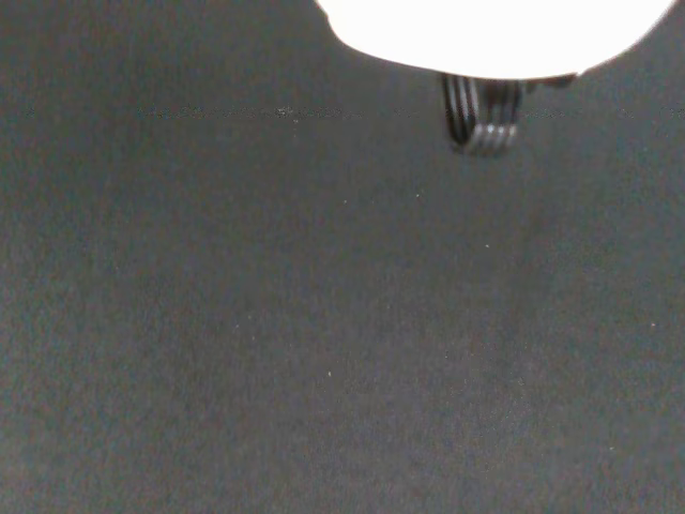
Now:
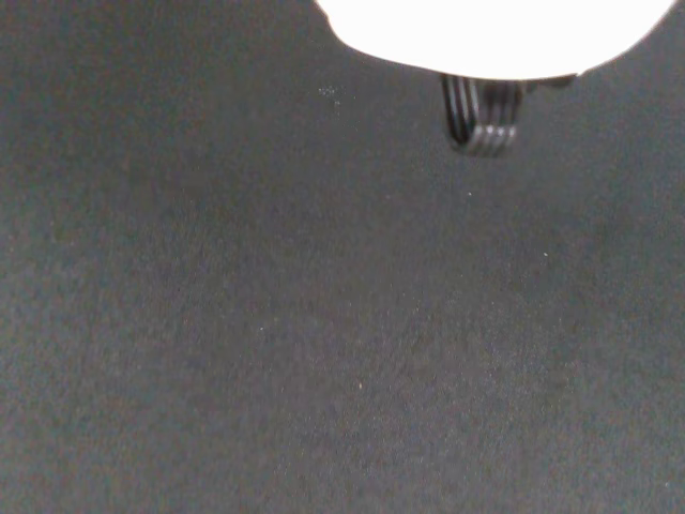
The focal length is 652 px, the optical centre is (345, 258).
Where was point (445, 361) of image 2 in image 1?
[405, 346]
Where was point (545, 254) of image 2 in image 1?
[487, 246]
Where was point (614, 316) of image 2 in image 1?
[551, 298]
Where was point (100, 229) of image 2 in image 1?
[86, 243]
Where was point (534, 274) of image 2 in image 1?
[478, 264]
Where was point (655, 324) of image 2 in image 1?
[588, 304]
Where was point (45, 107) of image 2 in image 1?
[33, 136]
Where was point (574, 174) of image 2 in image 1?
[507, 174]
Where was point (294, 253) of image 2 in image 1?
[264, 256]
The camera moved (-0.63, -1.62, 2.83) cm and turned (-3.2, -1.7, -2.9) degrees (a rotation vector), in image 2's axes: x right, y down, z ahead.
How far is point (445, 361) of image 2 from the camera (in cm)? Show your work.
Match in image 1: (405, 346)
Lens distortion: small
With the camera's turn undone = (405, 346) rotated by (3.2, 1.7, 2.9) degrees = (421, 313)
Parallax in y = 313 - 361 = -48 px
Pixels from centre = 313 - 258 = 55 px
Depth = (focal length * move down - pixels from centre * move ahead) / parallax = (652 * (-1.62) - 55 * 2.83) / (-48) = (-1056.24 - 155.65) / (-48) = -1211.89 / (-48) = 25.2 cm
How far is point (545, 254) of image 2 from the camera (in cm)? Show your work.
Match in image 1: (487, 246)
Lens distortion: small
With the camera's turn undone = (487, 246) rotated by (3.2, 1.7, 2.9) degrees = (509, 217)
Parallax in y = 217 - 254 = -37 px
Pixels from centre = 217 - 258 = -41 px
Depth = (focal length * move down - pixels from centre * move ahead) / parallax = (652 * (-1.62) - (-41) * 2.83) / (-37) = (-1056.24 - (-116.03)) / (-37) = -940.21 / (-37) = 25.4 cm
